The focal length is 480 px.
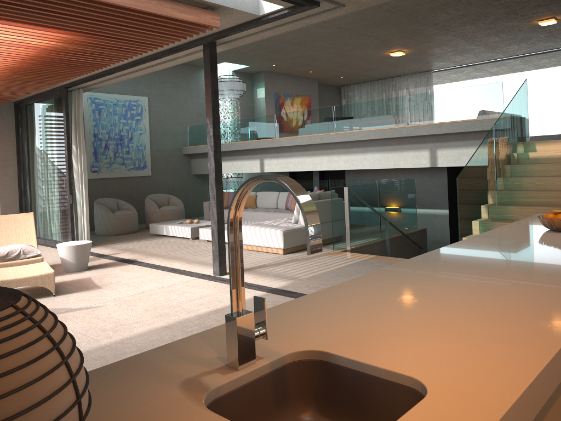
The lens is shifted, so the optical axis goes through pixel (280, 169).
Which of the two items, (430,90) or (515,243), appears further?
(430,90)

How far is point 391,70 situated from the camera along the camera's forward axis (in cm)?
1600

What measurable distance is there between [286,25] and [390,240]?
4544 mm

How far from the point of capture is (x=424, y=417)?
2.82ft

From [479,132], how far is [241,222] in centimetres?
781

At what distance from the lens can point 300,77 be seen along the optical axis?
1638cm

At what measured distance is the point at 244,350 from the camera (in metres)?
1.11

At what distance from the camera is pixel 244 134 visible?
39.2ft

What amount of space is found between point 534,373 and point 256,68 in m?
14.1

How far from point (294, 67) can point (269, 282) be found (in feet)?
32.9

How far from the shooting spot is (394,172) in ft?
36.4

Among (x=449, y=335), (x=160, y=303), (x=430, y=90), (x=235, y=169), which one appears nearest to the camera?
(x=449, y=335)

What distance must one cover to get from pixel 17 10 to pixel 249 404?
4.15 m

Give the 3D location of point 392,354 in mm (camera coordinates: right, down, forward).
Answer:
(265, 437, 1145)

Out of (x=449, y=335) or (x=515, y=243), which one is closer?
(x=449, y=335)

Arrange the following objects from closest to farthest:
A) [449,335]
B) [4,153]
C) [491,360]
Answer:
[491,360], [449,335], [4,153]

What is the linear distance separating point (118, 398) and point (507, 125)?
23.8 feet

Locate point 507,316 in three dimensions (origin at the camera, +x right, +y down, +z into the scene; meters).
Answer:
(0.65, 0.42, 1.38)

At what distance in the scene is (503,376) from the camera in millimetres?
1006

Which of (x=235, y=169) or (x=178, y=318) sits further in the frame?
(x=235, y=169)

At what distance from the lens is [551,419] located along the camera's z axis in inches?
44.8

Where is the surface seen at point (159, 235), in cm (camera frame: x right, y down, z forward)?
(-253, 137, 1012)

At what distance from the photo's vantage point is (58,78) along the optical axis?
279 inches
